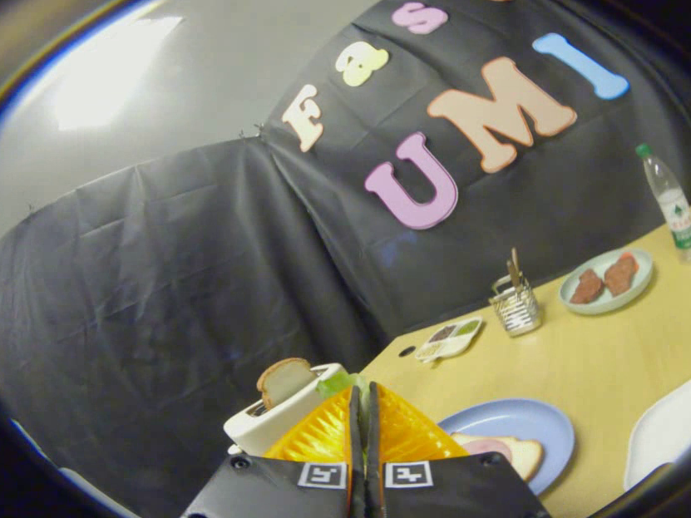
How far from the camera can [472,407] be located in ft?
0.902

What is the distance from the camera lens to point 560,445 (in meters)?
0.135

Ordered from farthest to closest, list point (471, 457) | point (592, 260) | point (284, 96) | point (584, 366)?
1. point (284, 96)
2. point (592, 260)
3. point (584, 366)
4. point (471, 457)

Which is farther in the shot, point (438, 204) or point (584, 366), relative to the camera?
point (438, 204)

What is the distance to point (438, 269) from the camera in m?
0.924

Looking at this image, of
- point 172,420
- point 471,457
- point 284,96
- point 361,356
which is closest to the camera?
point 471,457

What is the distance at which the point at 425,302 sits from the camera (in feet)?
3.255

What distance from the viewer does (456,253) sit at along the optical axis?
86.2 cm

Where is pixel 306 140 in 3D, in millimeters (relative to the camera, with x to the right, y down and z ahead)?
(-191, -633, 1156)

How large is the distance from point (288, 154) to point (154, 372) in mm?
1184

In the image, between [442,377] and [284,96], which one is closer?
[442,377]

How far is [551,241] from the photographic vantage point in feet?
2.056

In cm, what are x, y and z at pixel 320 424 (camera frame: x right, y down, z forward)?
(-1.3, 8.2, 9.8)

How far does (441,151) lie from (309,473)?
0.917 m

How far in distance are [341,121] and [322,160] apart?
0.717 ft

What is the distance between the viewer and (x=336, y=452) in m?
0.076

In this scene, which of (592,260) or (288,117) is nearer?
(592,260)

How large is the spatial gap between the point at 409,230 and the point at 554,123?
0.664m

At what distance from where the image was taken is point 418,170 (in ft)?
2.830

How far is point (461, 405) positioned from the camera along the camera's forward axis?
1.143 feet

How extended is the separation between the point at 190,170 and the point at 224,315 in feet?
2.494

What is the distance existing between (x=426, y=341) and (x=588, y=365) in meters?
0.524

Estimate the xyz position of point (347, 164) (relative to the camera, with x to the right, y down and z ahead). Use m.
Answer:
(0.003, -0.444, 1.052)
